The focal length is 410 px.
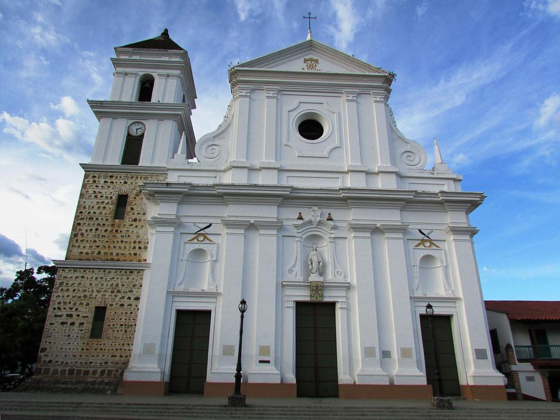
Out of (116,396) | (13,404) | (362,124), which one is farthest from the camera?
(362,124)

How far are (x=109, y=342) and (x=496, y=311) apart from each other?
55.8ft

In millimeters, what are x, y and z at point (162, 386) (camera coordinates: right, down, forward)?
(-3673, 5523, 12875)

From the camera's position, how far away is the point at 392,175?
16.3 meters

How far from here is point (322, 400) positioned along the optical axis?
12539mm

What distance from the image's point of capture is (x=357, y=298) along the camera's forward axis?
14281 mm

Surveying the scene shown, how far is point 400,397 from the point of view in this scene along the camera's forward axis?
13.0 meters

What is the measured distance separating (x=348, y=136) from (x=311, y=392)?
32.4 ft

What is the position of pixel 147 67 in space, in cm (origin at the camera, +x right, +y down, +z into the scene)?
(-609, -654, 1888)

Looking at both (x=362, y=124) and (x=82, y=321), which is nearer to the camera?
(x=82, y=321)

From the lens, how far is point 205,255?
15055 millimetres

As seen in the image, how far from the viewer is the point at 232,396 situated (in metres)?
10.6

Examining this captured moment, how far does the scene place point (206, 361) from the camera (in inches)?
538

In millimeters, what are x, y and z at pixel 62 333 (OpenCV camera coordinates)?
(-7266, 4140, 13742)

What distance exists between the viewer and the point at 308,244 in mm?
15273

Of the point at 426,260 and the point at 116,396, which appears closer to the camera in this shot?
the point at 116,396

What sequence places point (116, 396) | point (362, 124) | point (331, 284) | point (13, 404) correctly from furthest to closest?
1. point (362, 124)
2. point (331, 284)
3. point (116, 396)
4. point (13, 404)

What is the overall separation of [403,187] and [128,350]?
11.7 metres

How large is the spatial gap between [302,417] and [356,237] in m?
6.86

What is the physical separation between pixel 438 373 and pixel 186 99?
1606 cm

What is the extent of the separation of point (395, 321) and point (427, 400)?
252 cm

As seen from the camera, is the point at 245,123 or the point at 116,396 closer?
the point at 116,396

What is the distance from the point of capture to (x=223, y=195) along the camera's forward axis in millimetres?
15406
